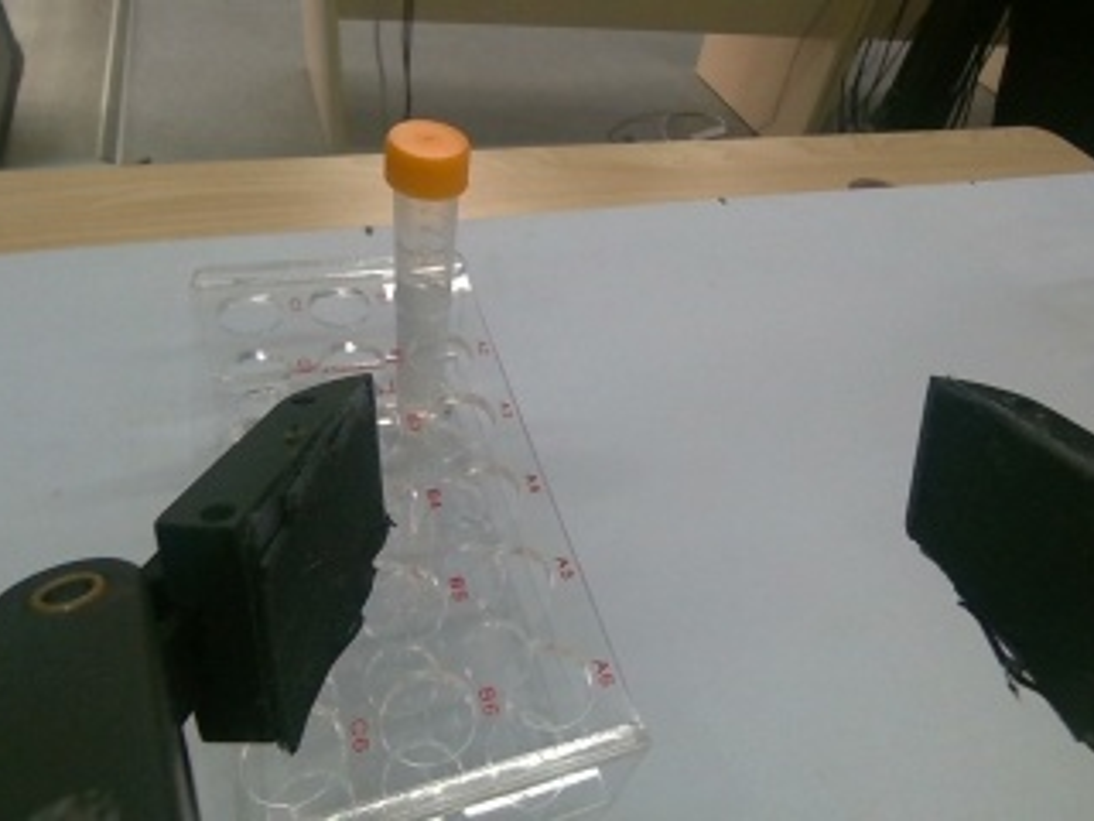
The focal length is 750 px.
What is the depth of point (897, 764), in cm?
21.8
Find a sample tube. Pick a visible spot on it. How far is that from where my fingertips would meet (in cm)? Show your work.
Where the fingertips would meet: at (636, 423), depth ≈ 11.2 cm
Sample tube: at (429, 145), depth ≈ 18.1 cm
Ahead = object depth − fingertip depth = 18.1 − 11.2 = 6.9 cm
Right of the fingertips ≈ -4.4 cm
Down from the fingertips ≈ -6.7 cm
Total distance = √(ahead² + right² + down²) = √(6.9² + (-4.4)² + (-6.7)²) = 10.6 cm
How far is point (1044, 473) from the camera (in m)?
0.078
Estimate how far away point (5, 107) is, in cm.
140.3
